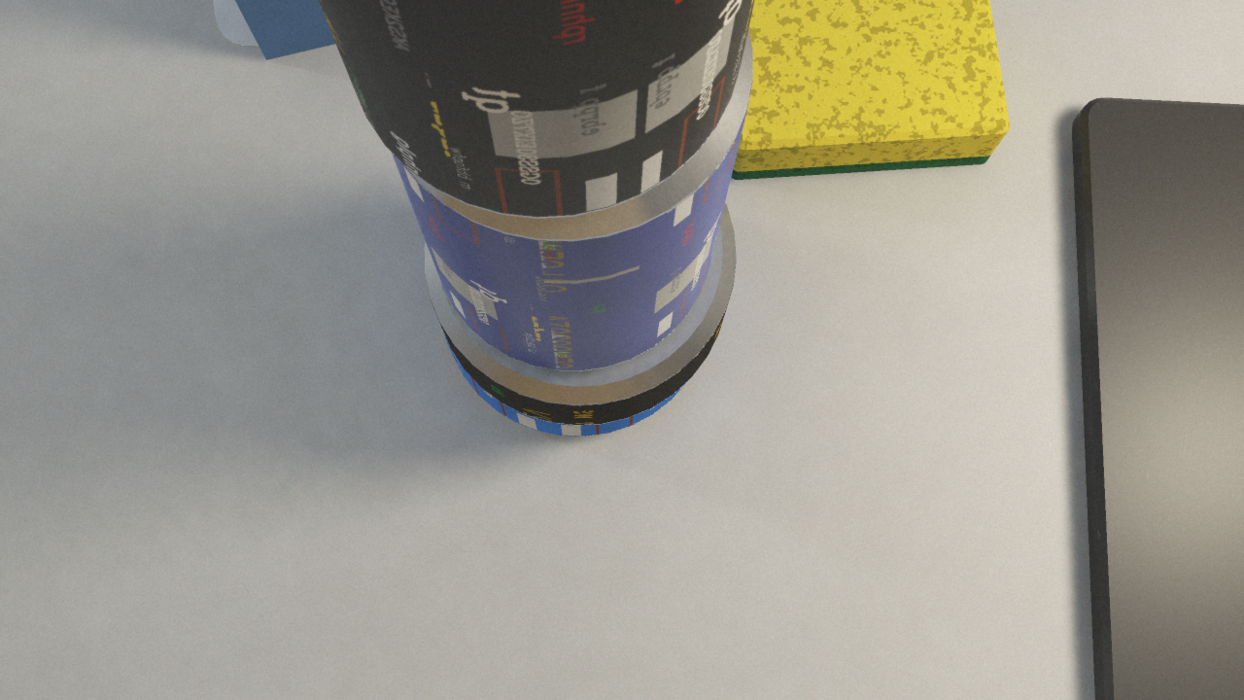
how far between the sponge at pixel (871,87) and the spot at (1113,607)
17.3 centimeters
The sponge at pixel (871,87) vs the spot at (509,197): is the first one farther from the camera?
yes
Give me the depth of the spot at (904,676).
40.2 centimeters
What distance separates the spot at (220,153) from the camera?
44.2 centimeters
